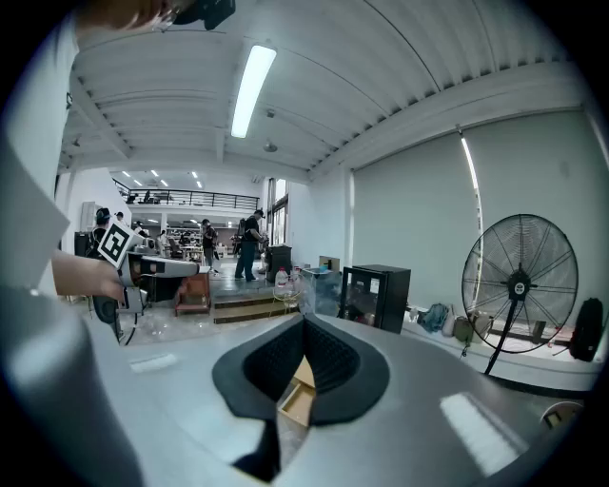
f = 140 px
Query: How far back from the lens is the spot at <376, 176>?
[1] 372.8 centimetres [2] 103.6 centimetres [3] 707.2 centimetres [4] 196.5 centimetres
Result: 4
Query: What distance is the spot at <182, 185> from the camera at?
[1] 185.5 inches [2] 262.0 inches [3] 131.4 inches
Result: 1
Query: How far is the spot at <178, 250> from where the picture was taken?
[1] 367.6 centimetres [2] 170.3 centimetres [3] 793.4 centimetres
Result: 1
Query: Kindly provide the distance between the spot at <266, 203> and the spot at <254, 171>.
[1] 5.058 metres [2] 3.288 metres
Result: 2
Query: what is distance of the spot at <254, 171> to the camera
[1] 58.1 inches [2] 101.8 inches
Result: 2
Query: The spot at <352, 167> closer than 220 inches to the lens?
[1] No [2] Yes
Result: 2
